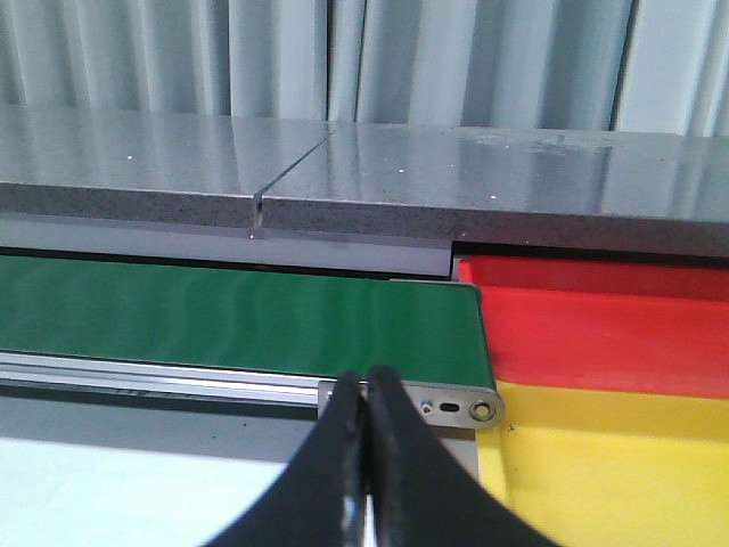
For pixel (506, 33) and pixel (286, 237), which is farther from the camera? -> pixel (506, 33)
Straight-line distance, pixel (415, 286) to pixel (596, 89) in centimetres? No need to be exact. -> roughly 91 centimetres
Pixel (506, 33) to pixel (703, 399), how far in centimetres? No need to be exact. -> roughly 98 centimetres
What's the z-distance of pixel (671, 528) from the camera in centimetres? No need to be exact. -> roughly 33 centimetres
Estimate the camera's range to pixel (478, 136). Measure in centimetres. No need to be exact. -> roughly 107 centimetres
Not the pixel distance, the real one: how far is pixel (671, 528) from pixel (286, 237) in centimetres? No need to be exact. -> roughly 46 centimetres
